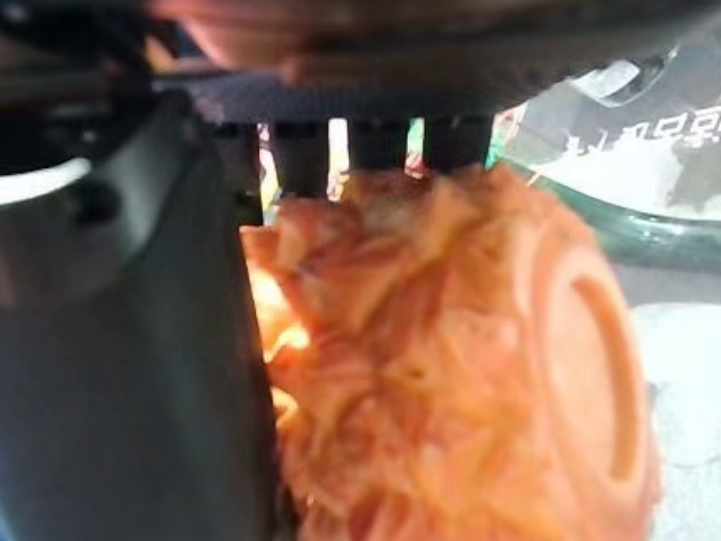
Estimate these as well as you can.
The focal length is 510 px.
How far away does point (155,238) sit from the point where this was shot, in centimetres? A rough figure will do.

It's about 5 cm away.

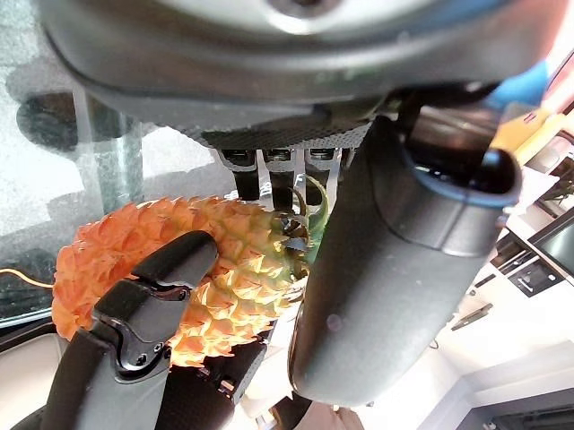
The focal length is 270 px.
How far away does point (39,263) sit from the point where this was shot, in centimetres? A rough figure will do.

It's about 30 cm away.

